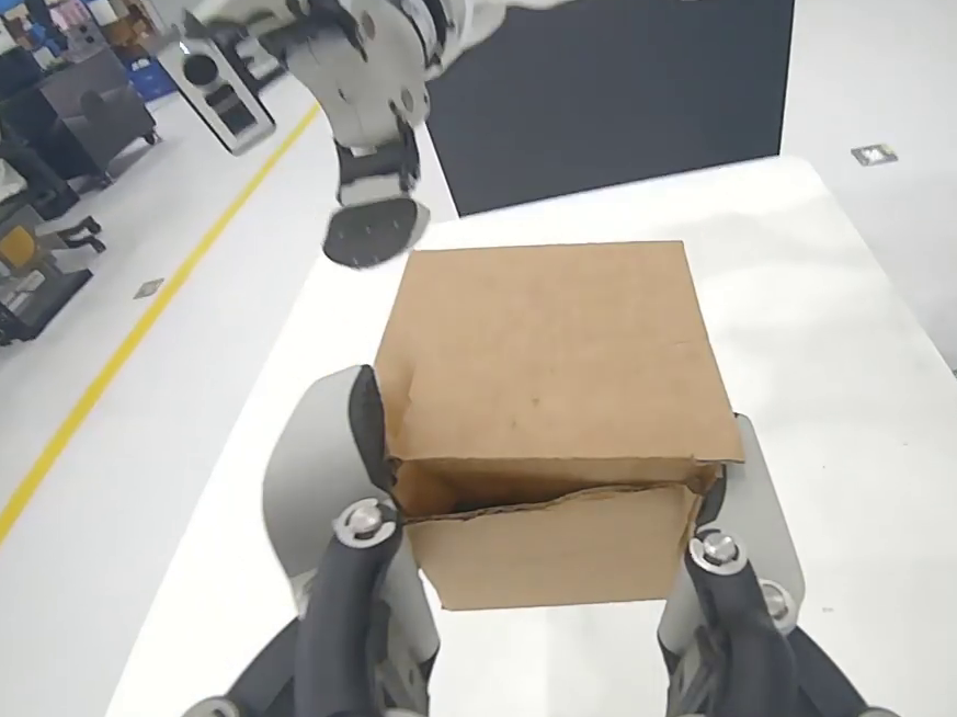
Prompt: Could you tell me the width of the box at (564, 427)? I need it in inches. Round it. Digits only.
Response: 3

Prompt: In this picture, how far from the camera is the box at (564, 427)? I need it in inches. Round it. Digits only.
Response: 4

